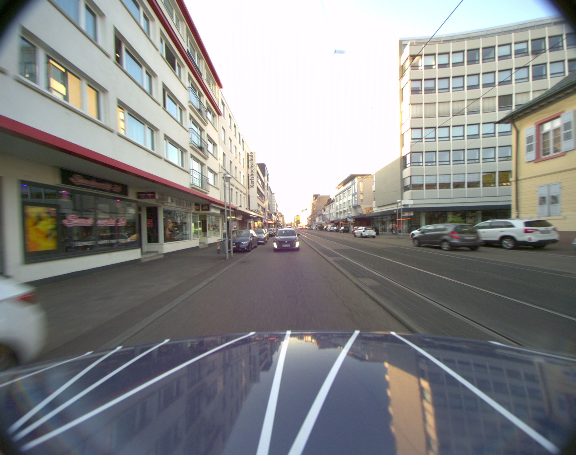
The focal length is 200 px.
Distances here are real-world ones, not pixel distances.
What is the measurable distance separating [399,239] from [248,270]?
19.6m

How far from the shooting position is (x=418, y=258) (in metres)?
9.24

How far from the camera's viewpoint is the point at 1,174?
4729 mm

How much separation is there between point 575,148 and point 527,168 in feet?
7.80

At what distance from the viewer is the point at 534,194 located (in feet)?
44.1

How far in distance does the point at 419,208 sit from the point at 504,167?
12.2 metres

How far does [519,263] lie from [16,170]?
16.7 meters

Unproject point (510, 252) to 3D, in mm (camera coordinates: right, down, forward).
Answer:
(12058, 1261, 11034)

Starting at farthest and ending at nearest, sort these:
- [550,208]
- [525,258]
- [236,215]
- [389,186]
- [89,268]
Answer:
1. [389,186]
2. [236,215]
3. [550,208]
4. [525,258]
5. [89,268]

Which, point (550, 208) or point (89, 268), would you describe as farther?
point (550, 208)

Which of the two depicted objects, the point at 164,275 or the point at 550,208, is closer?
the point at 164,275

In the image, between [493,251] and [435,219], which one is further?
[435,219]

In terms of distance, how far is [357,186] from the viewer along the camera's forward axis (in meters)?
47.9

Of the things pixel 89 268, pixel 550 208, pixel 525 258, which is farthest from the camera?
pixel 550 208

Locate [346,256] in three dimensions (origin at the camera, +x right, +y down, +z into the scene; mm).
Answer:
(2976, 1369, 10480)

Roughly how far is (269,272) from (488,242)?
443 inches

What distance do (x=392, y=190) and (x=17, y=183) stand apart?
35.4 m

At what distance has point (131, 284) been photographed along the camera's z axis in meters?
6.15

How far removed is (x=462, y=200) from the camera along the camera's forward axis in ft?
88.0

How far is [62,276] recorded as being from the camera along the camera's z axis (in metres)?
5.98

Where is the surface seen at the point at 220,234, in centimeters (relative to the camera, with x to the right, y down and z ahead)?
(-668, 45, 1959)

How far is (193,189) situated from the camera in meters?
14.2

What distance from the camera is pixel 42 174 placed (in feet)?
18.2
